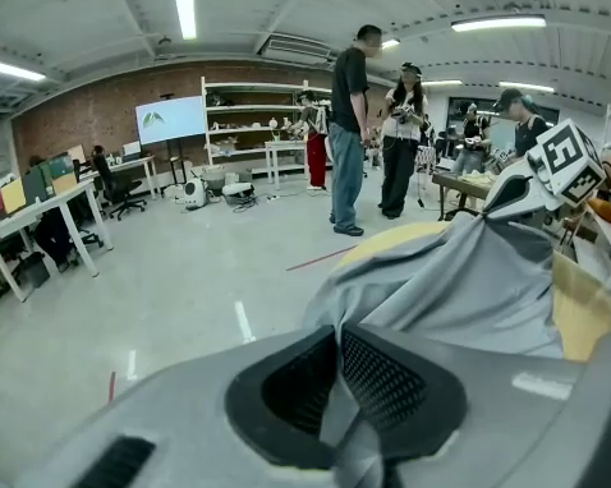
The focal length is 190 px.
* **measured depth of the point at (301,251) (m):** 1.62
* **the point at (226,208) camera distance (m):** 2.54
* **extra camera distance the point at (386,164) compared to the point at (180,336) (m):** 0.92
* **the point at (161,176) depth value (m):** 3.50
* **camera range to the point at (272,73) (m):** 3.43
